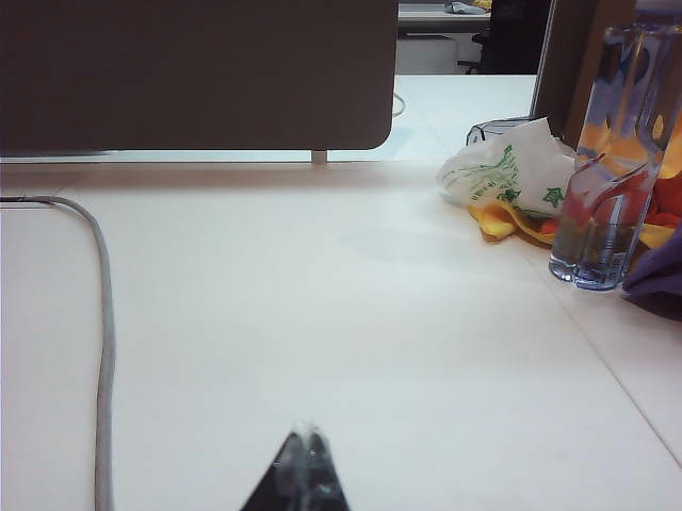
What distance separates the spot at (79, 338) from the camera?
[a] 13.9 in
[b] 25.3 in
[a]
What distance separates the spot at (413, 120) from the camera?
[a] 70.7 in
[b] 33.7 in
[b]
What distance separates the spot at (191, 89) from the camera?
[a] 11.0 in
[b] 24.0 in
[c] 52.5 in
[b]
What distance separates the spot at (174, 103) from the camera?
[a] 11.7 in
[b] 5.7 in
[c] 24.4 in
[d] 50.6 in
[c]
